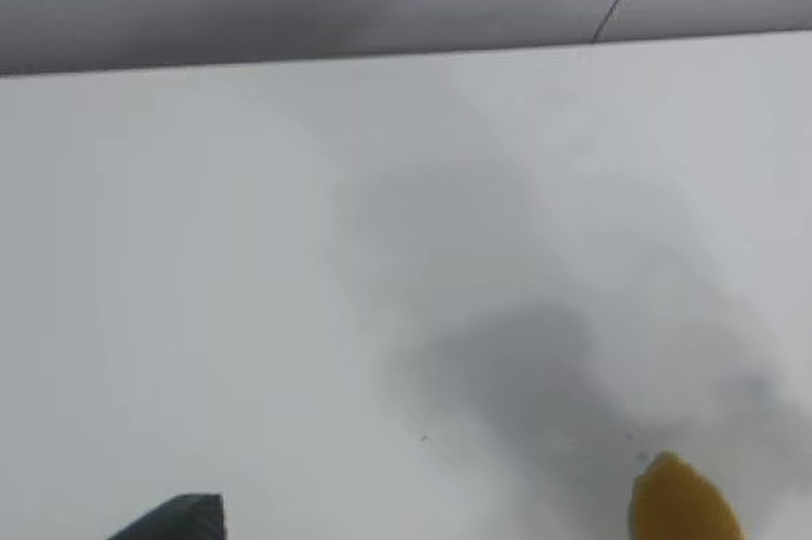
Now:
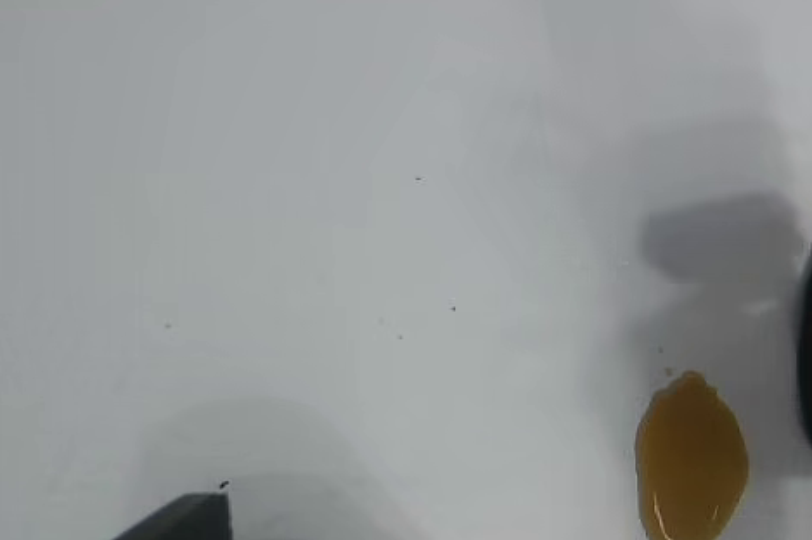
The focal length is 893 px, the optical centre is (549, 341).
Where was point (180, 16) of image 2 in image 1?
[120, 221]
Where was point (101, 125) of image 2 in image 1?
[59, 332]
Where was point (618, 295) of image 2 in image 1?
[579, 393]
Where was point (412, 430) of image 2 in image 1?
out of view
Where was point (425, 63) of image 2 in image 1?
[354, 220]
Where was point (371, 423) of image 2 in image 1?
out of view
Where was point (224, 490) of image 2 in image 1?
out of view
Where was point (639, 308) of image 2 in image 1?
[602, 402]
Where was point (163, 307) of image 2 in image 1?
[144, 491]
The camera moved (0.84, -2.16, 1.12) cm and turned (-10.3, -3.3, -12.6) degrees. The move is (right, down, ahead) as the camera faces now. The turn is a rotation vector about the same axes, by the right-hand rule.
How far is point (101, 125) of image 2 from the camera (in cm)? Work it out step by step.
Same point in image 1: (59, 332)
Lens distortion: small
With the camera's turn undone = (59, 332) rotated by (10.3, 3.3, 12.6) degrees = (142, 71)
Disparity in y = 71 - 125 = -54 px
Pixels from centre = 71 - 341 = -270 px
Depth = (focal length * move down - pixels from centre * move ahead) / disparity = (893 * (-2.16) - (-270) * 1.12) / (-54) = (-1928.88 - (-302.4)) / (-54) = -1626.48 / (-54) = 30.1 cm
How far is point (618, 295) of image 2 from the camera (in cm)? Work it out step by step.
Same point in image 1: (579, 393)
Lens distortion: small
With the camera's turn undone = (579, 393) rotated by (10.3, 3.3, 12.6) degrees = (636, 244)
Disparity in y = 244 - 295 = -51 px
Pixels from centre = 244 - 341 = -97 px
Depth = (focal length * move down - pixels from centre * move ahead) / disparity = (893 * (-2.16) - (-97) * 1.12) / (-51) = (-1928.88 - (-108.64)) / (-51) = -1820.24 / (-51) = 35.7 cm
